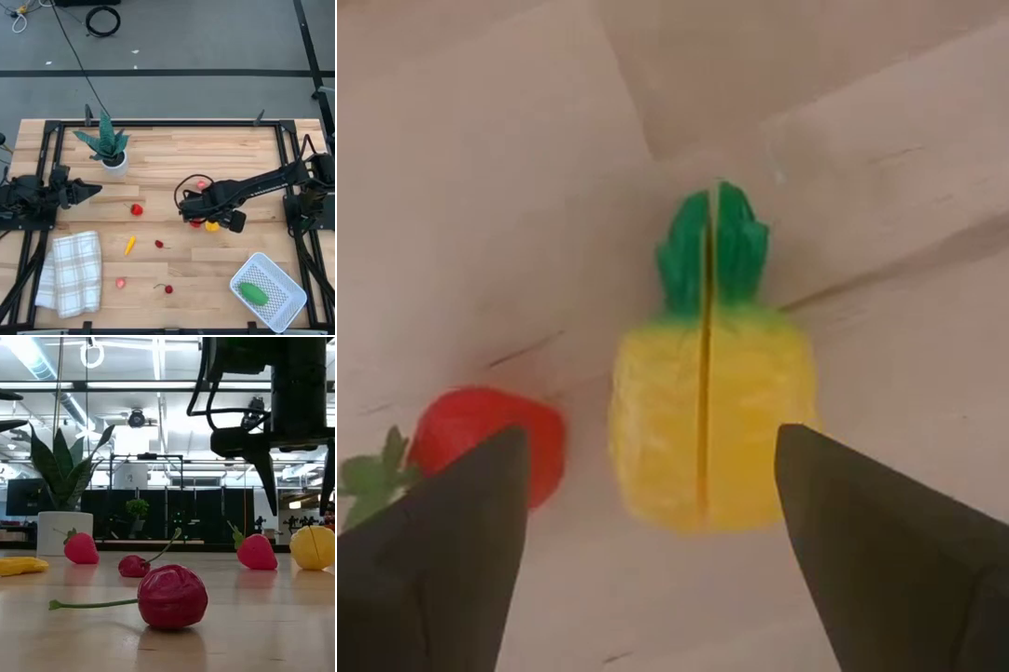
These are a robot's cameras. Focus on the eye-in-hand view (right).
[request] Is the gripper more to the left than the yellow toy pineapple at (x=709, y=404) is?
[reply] yes
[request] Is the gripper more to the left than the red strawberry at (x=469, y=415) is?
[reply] no
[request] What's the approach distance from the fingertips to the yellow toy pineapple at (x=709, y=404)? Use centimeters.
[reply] about 1.8 centimeters
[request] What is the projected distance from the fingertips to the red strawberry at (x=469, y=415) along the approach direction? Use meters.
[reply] about 0.034 meters
